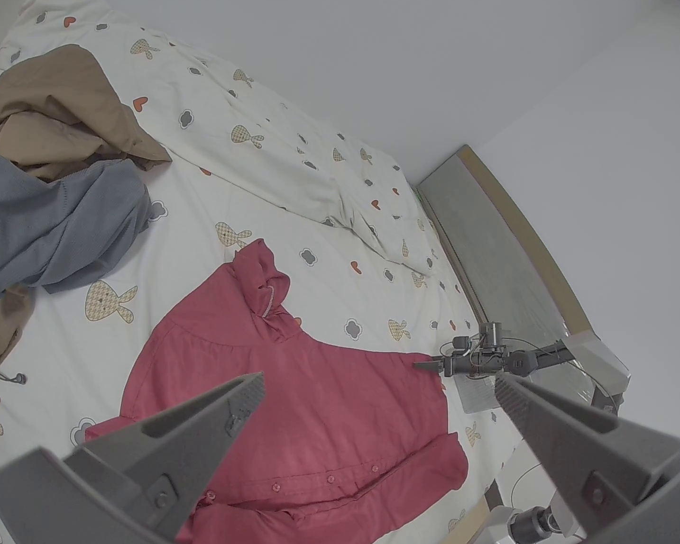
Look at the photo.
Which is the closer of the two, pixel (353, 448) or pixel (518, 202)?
pixel (353, 448)
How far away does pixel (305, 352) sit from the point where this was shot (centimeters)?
about 43.6 centimetres
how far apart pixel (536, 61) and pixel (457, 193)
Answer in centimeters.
about 85.1 centimetres
